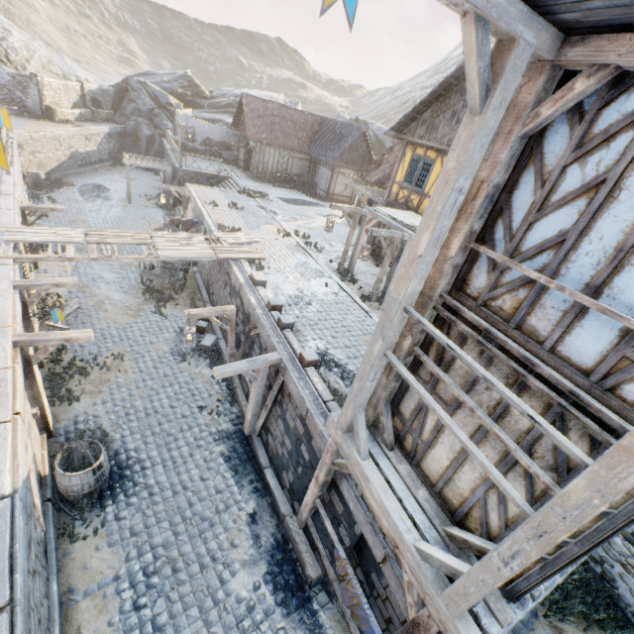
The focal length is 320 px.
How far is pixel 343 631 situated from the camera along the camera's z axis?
6250mm

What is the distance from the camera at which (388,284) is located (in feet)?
42.0

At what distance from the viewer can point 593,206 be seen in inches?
127

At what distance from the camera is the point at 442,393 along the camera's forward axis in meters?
5.02

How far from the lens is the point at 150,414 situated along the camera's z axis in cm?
1002

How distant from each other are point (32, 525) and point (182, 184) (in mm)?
24998

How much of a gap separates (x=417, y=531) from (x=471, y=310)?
3387 mm

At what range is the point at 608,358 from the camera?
10.4ft

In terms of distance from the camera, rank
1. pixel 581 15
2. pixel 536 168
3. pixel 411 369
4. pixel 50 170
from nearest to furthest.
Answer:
pixel 581 15
pixel 536 168
pixel 411 369
pixel 50 170

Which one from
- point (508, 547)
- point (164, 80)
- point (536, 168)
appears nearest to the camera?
point (508, 547)

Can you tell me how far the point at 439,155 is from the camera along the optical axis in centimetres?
1410

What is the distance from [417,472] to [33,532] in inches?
268

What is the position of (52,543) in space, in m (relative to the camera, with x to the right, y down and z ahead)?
(-5.50, 4.72, 6.61)

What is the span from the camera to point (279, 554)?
7355 millimetres

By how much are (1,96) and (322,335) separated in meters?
34.8

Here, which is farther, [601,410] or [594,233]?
[594,233]

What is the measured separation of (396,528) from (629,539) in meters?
4.27

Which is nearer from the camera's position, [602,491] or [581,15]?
[602,491]

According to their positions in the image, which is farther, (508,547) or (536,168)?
(536,168)

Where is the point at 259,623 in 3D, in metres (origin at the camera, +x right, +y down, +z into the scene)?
(-1.13, 5.98, 6.18)

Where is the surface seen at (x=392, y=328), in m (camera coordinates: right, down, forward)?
(1.10, 0.16, 4.59)

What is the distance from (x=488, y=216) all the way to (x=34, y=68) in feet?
153

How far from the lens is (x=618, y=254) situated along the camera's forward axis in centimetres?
308
